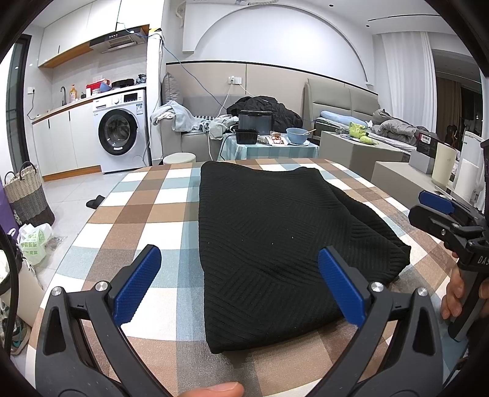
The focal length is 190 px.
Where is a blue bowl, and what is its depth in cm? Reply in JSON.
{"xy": [297, 136], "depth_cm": 125.6}
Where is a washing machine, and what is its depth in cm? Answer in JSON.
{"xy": [122, 134], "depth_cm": 174.8}
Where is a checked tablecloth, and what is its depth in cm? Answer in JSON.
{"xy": [137, 220], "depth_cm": 29.5}
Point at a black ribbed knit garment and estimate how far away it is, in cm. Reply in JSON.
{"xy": [268, 241], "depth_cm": 23.8}
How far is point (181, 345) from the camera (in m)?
0.122
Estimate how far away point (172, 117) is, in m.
1.592
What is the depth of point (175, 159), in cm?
158.2
